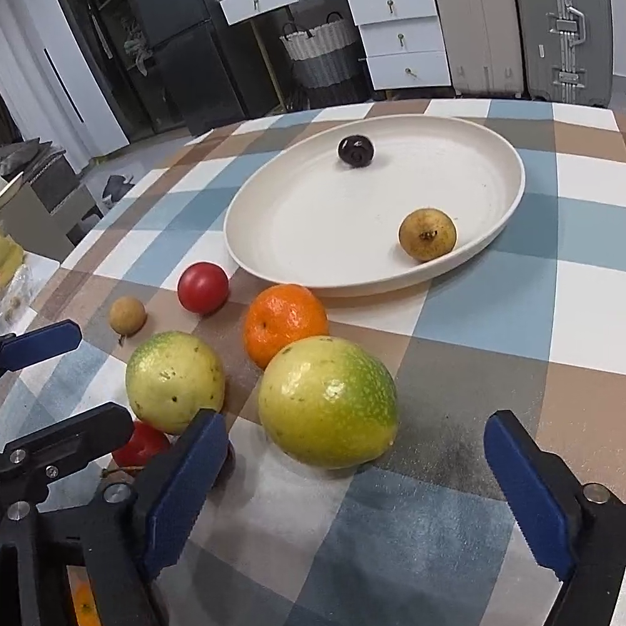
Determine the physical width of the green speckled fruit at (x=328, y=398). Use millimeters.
It measures about 47 mm.
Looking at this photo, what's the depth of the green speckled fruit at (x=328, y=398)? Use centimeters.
It's 11.8 cm away.
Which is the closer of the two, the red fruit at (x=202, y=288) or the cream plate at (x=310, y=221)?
That would be the red fruit.
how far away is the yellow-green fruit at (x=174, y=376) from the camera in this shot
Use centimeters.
It's 14.4 cm away.
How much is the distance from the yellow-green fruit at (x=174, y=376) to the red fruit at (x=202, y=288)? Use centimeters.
The distance is about 7.9 cm.
